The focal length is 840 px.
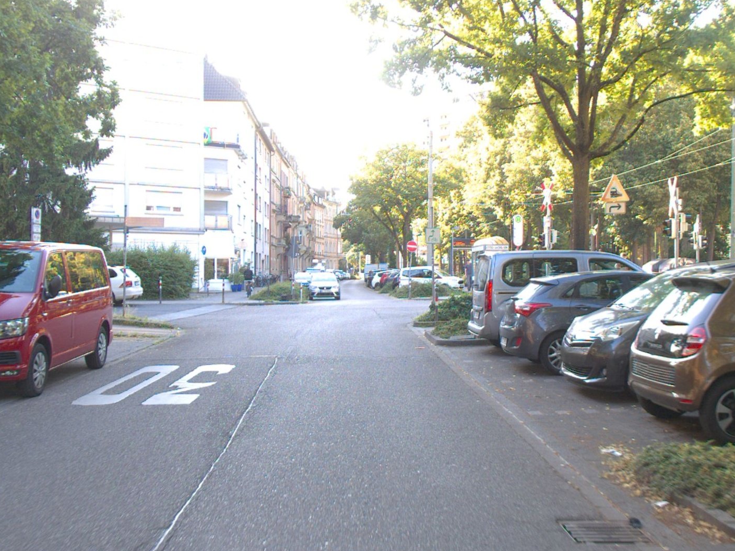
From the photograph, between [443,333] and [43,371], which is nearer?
[43,371]

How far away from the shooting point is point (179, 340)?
18802 mm

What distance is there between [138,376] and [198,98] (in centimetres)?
4752

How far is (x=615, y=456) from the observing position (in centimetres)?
721

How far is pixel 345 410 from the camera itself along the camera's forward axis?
9480mm

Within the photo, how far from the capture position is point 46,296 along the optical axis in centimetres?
1111

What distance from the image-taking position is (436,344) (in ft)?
57.4

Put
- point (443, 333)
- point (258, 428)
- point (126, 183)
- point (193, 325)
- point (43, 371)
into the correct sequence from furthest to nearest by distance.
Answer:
point (126, 183) > point (193, 325) > point (443, 333) > point (43, 371) > point (258, 428)

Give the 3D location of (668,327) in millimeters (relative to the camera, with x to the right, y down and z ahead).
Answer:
(2905, 476, 8144)

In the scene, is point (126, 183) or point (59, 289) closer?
point (59, 289)

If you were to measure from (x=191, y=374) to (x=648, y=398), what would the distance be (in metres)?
6.81

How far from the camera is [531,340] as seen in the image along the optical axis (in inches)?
491

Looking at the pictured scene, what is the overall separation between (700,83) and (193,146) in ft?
142

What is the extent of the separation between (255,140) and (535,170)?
2972cm

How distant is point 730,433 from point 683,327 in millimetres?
1023

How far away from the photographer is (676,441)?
751 cm

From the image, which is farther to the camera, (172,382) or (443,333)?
(443,333)

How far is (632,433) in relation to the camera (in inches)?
320

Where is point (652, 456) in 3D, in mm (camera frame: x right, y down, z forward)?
(2232, 1351, 6607)

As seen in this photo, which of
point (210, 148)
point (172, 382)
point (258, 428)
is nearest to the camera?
point (258, 428)

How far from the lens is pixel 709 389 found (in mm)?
7522

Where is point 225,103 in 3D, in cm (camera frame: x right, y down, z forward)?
(-1162, -1336, 6871)

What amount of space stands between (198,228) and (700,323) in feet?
172
